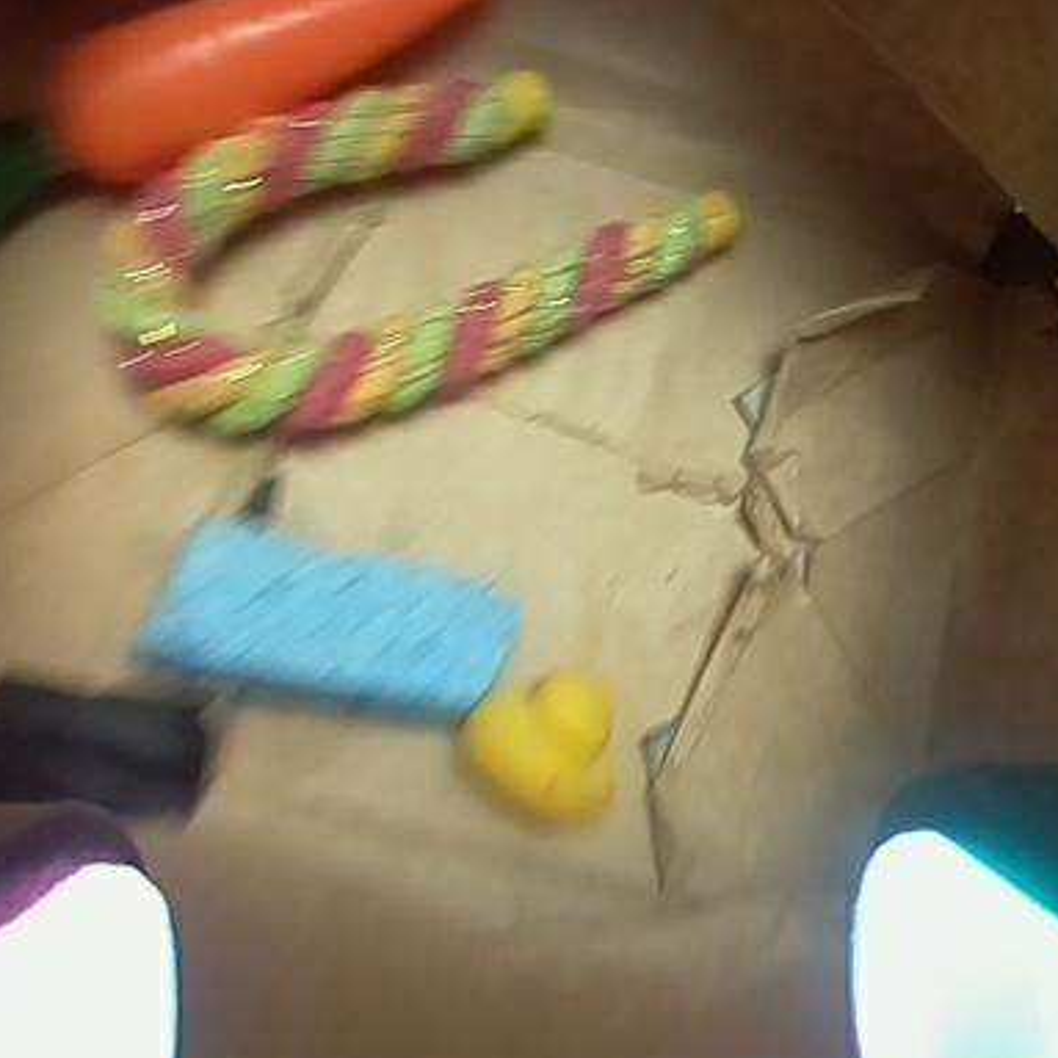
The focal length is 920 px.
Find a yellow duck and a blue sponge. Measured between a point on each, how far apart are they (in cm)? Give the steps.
Yellow duck: at (534, 744), depth ~ 17.8 cm
Blue sponge: at (272, 614), depth ~ 17.2 cm
Gap in the image plane ~ 5.6 cm
Depth gap = 17.8 - 17.2 = 0.6 cm
Total distance = sqrt(gap in the image plane**2 + depth gap**2) = sqrt(5.6**2 + 0.6**2) = 5.6 cm
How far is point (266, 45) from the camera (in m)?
0.181
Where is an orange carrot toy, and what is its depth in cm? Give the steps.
Location: (167, 81)
Edges: (176, 6), (234, 132)
Span in pixels = sqrt((234 - 176)**2 + (132 - 6)**2) = 139 px
Real span ~ 2.8 cm
Depth = focal length * real span / span in pixels = 920 * 2.8 / 139 = 18.5 cm
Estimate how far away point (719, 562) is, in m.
0.204
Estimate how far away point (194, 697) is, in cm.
18.9
